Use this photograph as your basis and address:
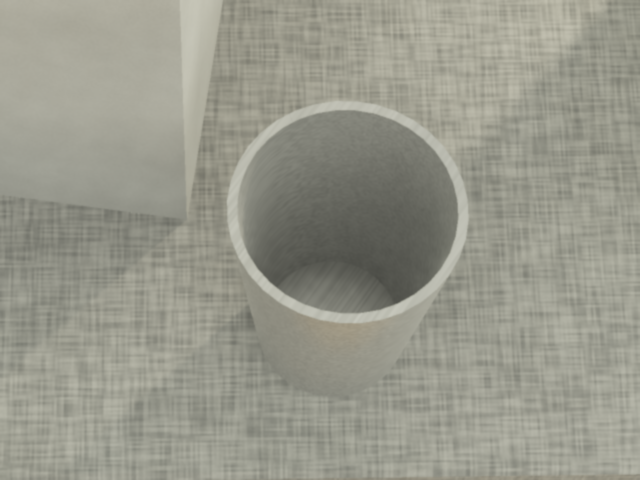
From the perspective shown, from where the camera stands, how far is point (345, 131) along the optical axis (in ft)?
2.183

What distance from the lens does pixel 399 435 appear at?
721 mm

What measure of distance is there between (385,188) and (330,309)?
0.062m

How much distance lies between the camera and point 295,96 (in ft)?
2.518

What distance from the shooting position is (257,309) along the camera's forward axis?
666 millimetres

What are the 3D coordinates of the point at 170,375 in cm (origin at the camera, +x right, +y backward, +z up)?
(-5.0, -72.5, -4.6)

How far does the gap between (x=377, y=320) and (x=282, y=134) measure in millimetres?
67

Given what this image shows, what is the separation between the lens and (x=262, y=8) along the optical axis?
0.780 m

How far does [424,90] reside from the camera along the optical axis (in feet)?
2.528

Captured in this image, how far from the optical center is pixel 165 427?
2.357 ft

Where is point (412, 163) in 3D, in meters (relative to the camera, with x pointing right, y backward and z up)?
(0.029, -0.667, 0.024)

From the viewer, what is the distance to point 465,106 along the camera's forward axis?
2.523 ft

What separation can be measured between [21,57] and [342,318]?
4.93 inches

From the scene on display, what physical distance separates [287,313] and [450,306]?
11.6 cm

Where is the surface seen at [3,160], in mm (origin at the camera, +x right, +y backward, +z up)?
(-106, -720, 27)

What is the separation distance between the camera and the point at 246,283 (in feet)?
2.146

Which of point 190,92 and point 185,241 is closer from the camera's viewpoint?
point 190,92

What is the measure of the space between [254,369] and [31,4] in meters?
0.169

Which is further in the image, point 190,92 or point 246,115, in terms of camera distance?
point 246,115

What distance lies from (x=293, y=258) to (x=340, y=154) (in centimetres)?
6.3

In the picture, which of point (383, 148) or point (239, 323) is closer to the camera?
point (383, 148)
